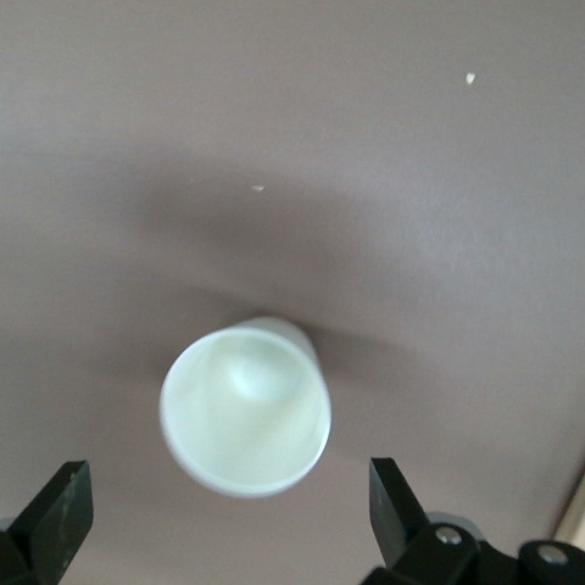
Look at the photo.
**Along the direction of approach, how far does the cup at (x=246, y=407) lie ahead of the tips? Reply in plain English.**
The approach-axis offset between the TCP and the cup at (x=246, y=407) is 4.5 inches.

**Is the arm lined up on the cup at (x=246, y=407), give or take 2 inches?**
yep

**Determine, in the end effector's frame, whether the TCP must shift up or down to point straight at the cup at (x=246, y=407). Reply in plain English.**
For pointing at the cup at (x=246, y=407), the required vertical shift in the gripper's own frame is down.

